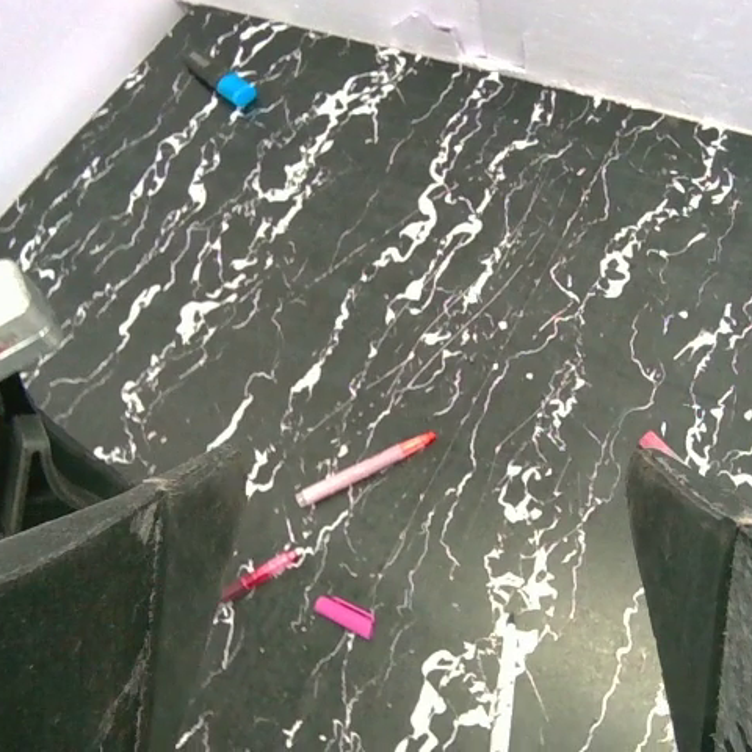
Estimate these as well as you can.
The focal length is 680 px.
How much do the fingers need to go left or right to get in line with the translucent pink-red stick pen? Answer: Roughly 3.0 in to the left.
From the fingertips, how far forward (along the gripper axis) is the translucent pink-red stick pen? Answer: 6.8 in.
